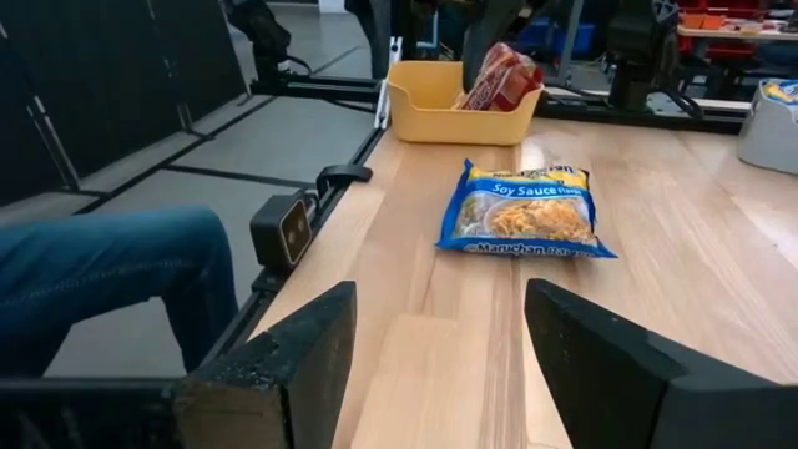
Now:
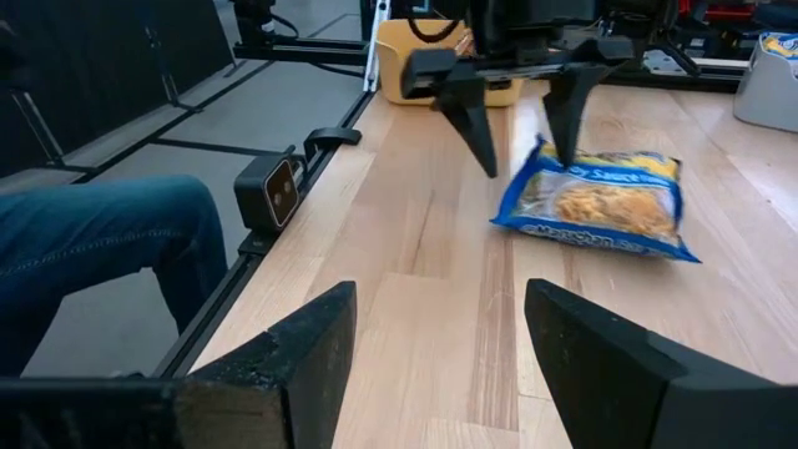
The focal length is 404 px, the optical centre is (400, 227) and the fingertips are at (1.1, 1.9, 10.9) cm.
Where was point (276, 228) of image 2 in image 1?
[289, 266]
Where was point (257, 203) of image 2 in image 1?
[272, 242]
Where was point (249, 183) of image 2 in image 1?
[265, 223]
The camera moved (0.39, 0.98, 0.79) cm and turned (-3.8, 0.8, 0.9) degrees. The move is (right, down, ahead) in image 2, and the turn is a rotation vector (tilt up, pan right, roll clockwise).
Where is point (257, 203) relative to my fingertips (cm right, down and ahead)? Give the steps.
Same point in image 1: (272, 242)
Lens distortion: small
Without the rotation = (272, 242) rotated by (3.8, -0.8, -0.9) degrees = (266, 217)
Shift in y = 217 - 203 = 14 px
Pixels from centre = 217 - 227 = -10 px
Depth = (focal length * move down - pixels from centre * move ahead) / shift = (404 * 0.98 - (-10) * 0.79) / 14 = (395.92 - (-7.9)) / 14 = 403.82 / 14 = 28.8 cm
Right of the camera = (x - centre x) * depth / focal length = (257 - 400) * 28.8 / 404 = -10.2 cm
Down from the camera = (y - centre y) * depth / focal length = (203 - 227) * 28.8 / 404 = -1.7 cm
From the fingertips = (right, down, depth) - fingertips = (-10.2, -1.7, 28.8) - (1.1, 1.9, 10.9) = (-11.3, -3.6, 17.9) cm
Is that point where the fingertips would close? no
